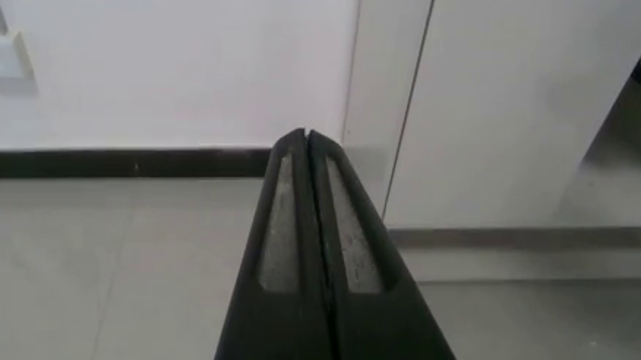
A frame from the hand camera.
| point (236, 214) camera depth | 0.940 meters |
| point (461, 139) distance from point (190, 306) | 0.508 meters |
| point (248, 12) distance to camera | 0.802 meters |
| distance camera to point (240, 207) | 0.955 meters |
